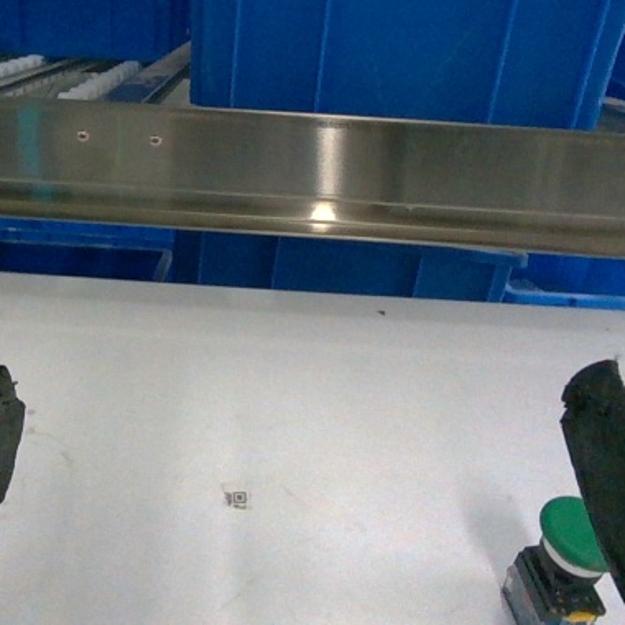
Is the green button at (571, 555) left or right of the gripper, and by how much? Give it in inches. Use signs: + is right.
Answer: 5.6
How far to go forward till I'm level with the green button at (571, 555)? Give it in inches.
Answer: 4.6
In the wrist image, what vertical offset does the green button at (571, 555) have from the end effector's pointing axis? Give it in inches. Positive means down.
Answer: 8.1
